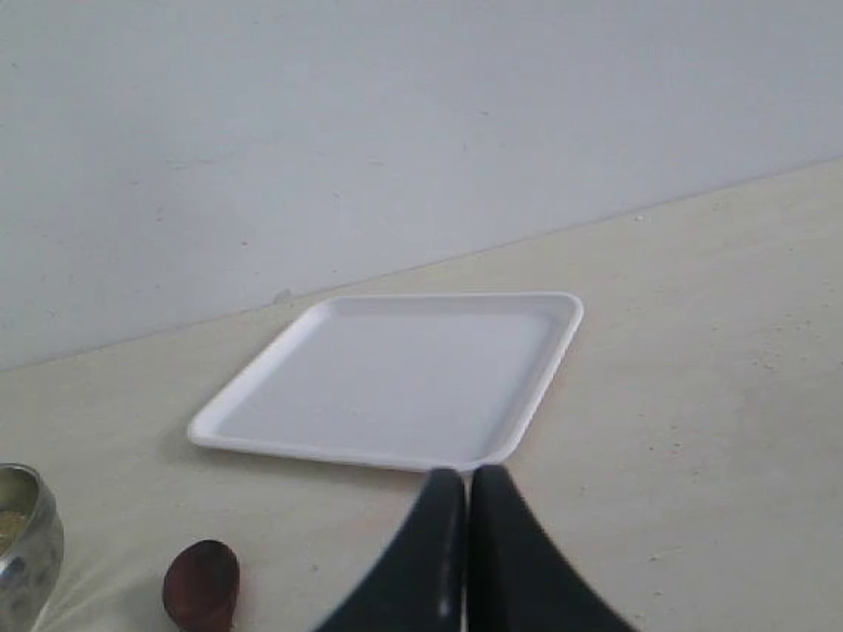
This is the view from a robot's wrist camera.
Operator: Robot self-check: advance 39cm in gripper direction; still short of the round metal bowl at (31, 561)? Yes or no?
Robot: no
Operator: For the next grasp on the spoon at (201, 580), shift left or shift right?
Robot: left
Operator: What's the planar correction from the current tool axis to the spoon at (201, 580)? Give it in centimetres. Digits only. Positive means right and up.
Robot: (-14.0, -19.2)
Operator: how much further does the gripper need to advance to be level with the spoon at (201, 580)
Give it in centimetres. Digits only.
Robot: 21.9
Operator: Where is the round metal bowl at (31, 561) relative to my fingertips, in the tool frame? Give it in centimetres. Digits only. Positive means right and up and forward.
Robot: (-23.2, -18.5, 22.7)
